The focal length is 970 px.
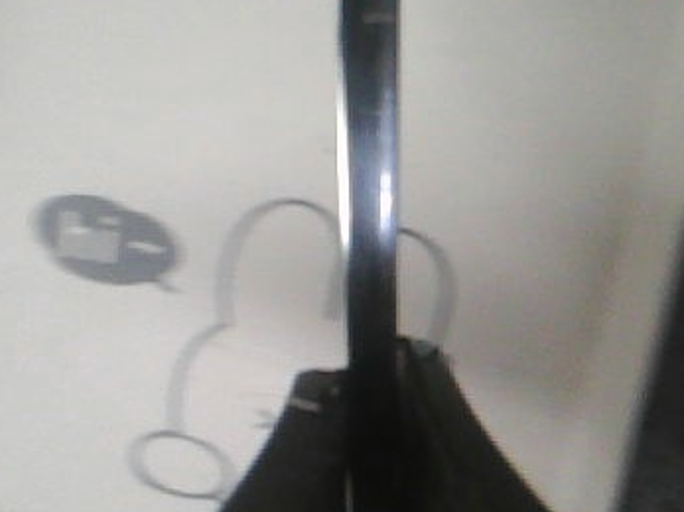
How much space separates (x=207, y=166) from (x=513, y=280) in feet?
0.23

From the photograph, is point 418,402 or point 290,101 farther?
point 290,101

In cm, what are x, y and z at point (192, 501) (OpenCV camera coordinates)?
(-3.3, 5.3, 21.8)

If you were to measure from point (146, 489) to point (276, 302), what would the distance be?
0.167 ft

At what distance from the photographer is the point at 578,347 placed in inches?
7.97

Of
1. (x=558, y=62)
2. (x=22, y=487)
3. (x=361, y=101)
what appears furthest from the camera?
(x=22, y=487)

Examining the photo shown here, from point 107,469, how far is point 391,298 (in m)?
0.13

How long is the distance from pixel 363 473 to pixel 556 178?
0.354ft

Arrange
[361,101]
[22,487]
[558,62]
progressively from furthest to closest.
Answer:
1. [22,487]
2. [558,62]
3. [361,101]

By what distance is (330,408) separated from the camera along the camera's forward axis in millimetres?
101

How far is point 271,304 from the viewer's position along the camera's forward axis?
21.0cm

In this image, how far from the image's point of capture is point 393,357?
0.376ft

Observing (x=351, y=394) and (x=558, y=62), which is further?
(x=558, y=62)

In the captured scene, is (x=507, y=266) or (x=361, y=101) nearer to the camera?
(x=361, y=101)

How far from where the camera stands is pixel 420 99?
0.20m

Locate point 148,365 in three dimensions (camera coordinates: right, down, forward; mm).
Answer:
(-42, 24, 215)

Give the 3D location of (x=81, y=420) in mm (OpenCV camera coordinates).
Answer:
(-57, 36, 219)

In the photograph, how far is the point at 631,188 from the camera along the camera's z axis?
0.645ft

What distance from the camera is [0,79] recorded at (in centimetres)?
21.0

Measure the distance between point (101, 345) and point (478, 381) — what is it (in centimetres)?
8.2

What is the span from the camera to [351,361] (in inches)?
4.41

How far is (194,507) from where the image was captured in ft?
0.72
